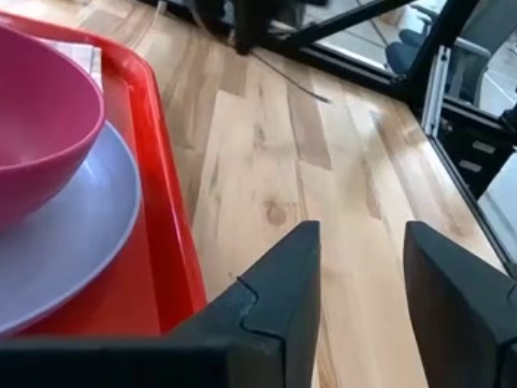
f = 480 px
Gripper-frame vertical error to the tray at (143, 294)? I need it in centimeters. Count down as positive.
11.0

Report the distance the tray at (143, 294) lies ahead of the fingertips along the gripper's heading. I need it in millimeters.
136

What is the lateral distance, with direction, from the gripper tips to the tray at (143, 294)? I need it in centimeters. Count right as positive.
-11.6

